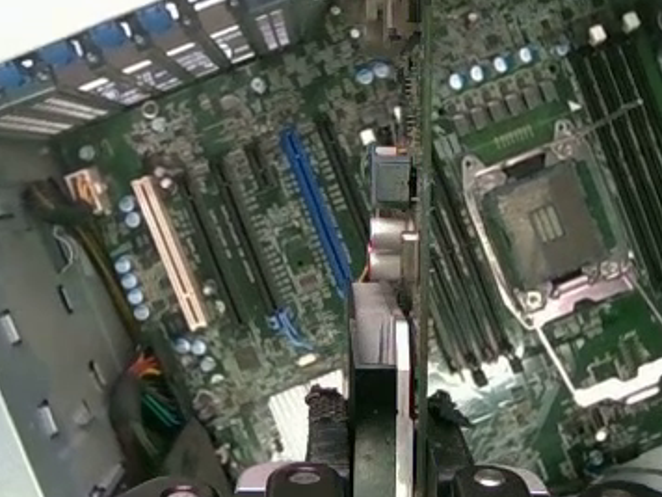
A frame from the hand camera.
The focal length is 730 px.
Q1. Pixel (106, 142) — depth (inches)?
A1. about 15.7 in

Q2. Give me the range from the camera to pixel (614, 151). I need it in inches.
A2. about 15.8 in

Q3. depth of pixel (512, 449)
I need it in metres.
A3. about 0.417 m

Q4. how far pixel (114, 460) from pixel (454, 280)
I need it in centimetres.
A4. about 19.6 cm

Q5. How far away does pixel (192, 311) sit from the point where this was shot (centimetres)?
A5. about 39.3 cm

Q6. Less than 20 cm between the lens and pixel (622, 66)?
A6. no

